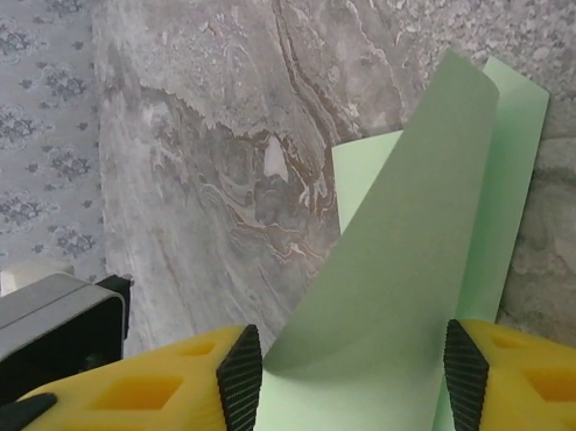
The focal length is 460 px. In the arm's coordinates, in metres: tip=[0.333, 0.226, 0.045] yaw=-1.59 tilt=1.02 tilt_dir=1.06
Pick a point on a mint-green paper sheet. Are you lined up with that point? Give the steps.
Mint-green paper sheet: pixel (521, 112)
Where the gripper would land if it went straight down: (353, 344)
Gap right in the picture ≈ 0.019 m
Gap up in the picture ≈ 0.047 m
Picture right, in the arm's axes = (cos(yaw), sin(yaw)) = (cos(-1.59), sin(-1.59)) = (-0.019, -1.000)
Picture up, in the arm's axes = (-sin(yaw), cos(yaw)) = (1.000, -0.019)
Move = gap right × picture right + gap up × picture up = 0.019 × (-0.019, -1.000) + 0.047 × (1.000, -0.019) = (0.047, -0.020) m
New position = tip + move = (0.333, 0.226) + (0.047, -0.020) = (0.380, 0.206) m
Length of the move = √(0.047² + (-0.020)²) = 0.051 m
Lined up (within 0.02 m)? 0.051 ≥ 0.02, so no
